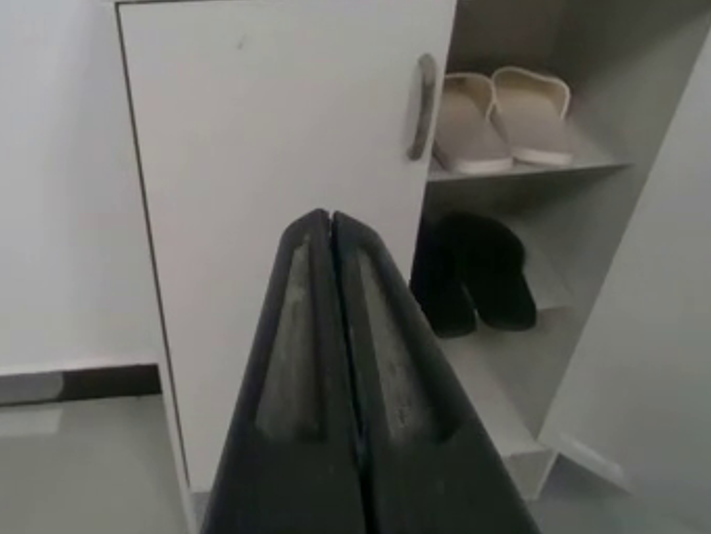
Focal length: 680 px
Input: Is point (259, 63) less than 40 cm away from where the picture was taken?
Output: no
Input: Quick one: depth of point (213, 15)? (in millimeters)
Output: 510
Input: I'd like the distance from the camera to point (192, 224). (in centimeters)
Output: 62.4
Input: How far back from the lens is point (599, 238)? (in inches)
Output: 33.2
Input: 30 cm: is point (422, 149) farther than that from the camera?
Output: yes
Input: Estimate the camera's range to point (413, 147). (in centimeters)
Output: 62.9
